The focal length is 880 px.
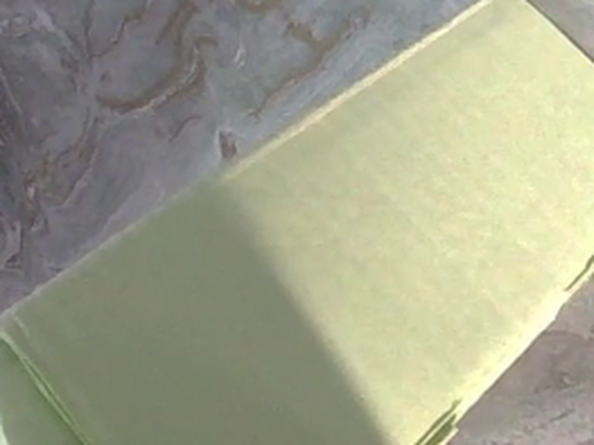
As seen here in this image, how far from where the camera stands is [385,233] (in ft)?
0.356

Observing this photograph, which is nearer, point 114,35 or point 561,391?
point 561,391

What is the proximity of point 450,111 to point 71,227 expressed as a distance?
0.206 meters

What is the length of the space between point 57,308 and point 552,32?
8.7cm

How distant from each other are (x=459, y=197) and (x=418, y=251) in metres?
0.011

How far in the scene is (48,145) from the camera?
0.922 ft

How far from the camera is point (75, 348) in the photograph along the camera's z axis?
9.0 cm

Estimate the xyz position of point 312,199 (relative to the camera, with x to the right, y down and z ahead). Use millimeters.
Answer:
(2, -3, 107)

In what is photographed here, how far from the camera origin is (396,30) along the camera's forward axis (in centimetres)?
16.5

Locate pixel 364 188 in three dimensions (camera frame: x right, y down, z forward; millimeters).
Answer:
(8, -4, 111)

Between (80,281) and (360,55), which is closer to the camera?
(80,281)

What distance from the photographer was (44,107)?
0.270 meters

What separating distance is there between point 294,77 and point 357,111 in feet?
0.249

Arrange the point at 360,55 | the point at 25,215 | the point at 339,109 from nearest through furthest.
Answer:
the point at 339,109 < the point at 360,55 < the point at 25,215

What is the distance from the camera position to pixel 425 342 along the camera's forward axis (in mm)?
104

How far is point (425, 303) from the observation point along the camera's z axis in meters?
0.106

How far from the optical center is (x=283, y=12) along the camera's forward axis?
7.11 inches

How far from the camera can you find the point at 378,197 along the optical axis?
0.111 m

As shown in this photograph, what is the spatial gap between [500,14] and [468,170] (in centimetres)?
3.1

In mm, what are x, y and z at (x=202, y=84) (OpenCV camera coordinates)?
(-23, -33, 211)

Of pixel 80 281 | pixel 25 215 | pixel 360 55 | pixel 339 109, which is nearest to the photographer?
pixel 80 281

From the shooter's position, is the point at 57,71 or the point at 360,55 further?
the point at 57,71

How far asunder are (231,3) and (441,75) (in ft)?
0.257
